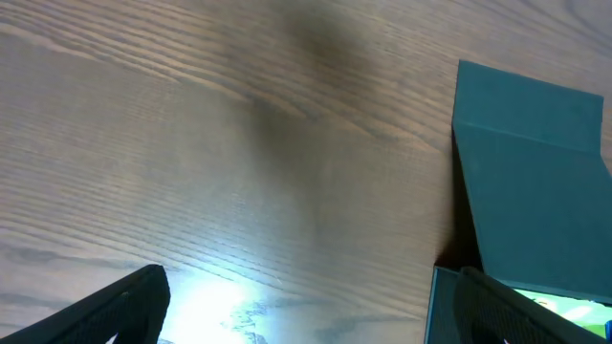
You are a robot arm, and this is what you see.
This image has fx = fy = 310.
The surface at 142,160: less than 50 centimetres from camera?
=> yes
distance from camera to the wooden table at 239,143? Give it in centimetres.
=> approximately 32 centimetres
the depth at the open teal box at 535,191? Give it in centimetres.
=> approximately 33 centimetres
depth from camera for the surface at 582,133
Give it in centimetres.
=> approximately 39 centimetres
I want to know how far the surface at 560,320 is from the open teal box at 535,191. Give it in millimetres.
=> approximately 330 millimetres
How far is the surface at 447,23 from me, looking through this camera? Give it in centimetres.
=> approximately 38 centimetres
